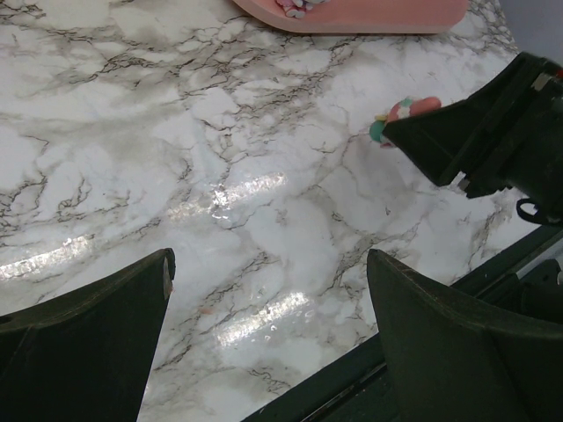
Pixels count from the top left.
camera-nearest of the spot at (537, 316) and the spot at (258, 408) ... The spot at (258, 408)
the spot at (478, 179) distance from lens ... 0.245 metres
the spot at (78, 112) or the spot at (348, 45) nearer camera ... The spot at (78, 112)
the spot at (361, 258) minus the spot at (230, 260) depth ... 0.061 metres
